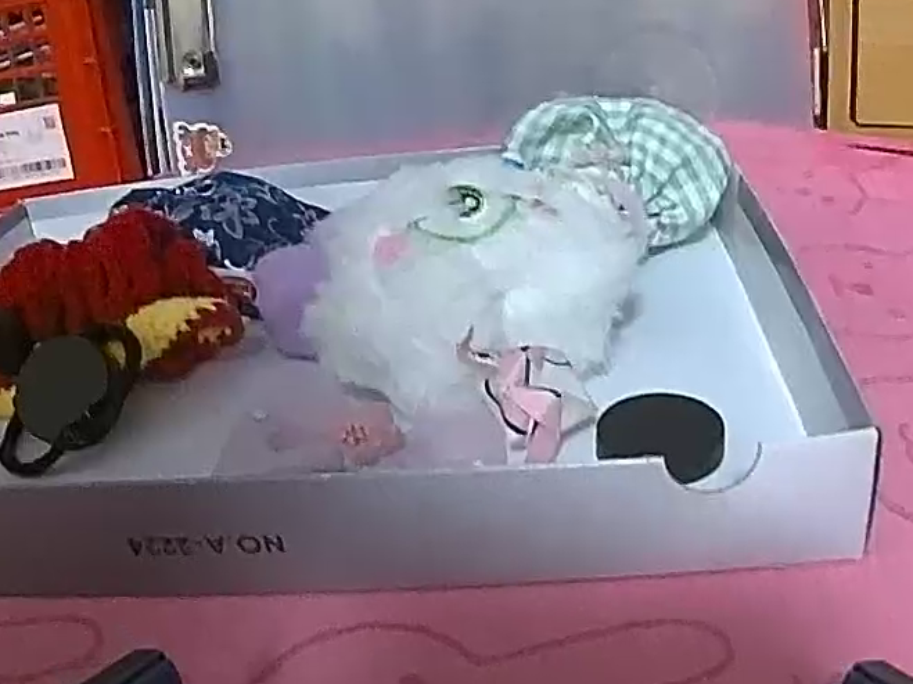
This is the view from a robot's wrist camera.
1. What's the biggest dimension of the white plush at pixel column 428, row 273? Give it in centimetres.
around 9.9 cm
2. Camera distance of the white plush at pixel column 428, row 273? Give it in centimetres.
around 27.0 cm
